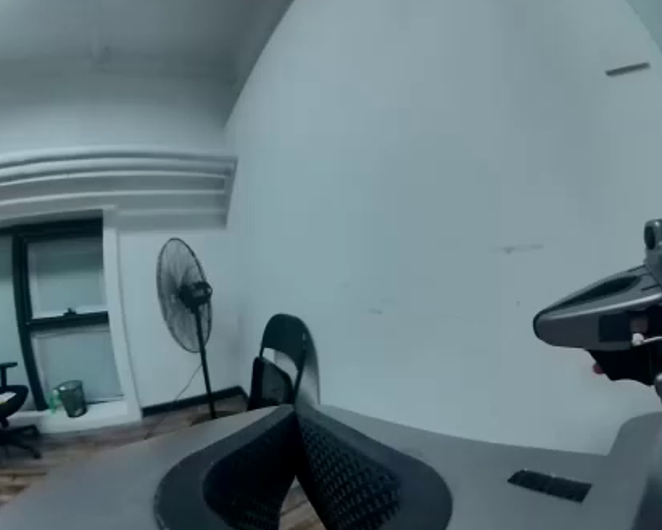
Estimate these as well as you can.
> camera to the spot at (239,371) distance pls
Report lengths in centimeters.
200.0
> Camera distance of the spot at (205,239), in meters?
1.955
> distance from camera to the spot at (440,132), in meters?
0.539
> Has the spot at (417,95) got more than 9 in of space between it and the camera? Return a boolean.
true
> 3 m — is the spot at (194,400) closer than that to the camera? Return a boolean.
true
